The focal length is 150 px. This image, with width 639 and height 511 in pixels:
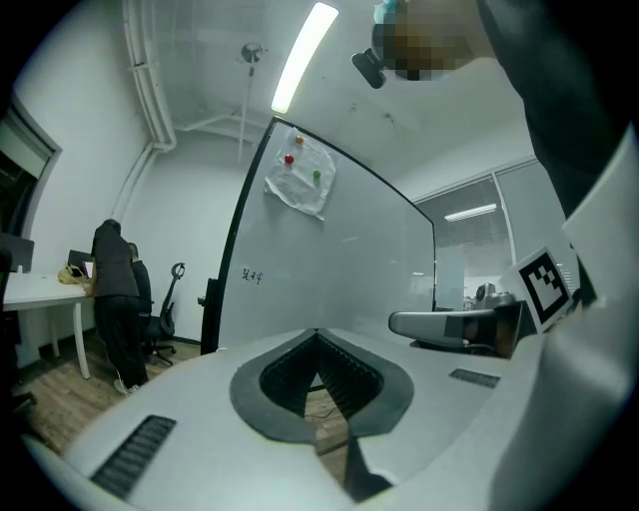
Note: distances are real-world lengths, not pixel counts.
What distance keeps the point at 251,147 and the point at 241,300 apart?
9.841 ft

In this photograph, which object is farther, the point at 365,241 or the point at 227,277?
the point at 365,241

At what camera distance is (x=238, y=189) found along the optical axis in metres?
2.105

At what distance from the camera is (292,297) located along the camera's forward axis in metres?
0.393

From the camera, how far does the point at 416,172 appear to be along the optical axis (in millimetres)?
1908

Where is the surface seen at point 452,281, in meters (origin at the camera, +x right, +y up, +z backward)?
(1.582, -0.307, -1.399)

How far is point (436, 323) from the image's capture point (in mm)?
102

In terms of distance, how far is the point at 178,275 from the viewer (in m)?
1.333

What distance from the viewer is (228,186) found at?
2.026 metres

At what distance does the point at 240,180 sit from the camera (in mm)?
2130

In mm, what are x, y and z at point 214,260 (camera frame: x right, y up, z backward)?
(-1433, -73, -1853)

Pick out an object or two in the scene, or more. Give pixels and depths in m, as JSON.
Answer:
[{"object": "whiteboard", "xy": [328, 269], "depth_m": 0.460}]

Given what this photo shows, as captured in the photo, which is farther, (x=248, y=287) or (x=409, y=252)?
(x=409, y=252)

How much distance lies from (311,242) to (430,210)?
2.137 m

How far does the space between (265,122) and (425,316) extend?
2982 millimetres

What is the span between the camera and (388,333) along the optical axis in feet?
1.939

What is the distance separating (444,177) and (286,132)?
87.19 inches

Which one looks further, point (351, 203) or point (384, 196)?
point (384, 196)
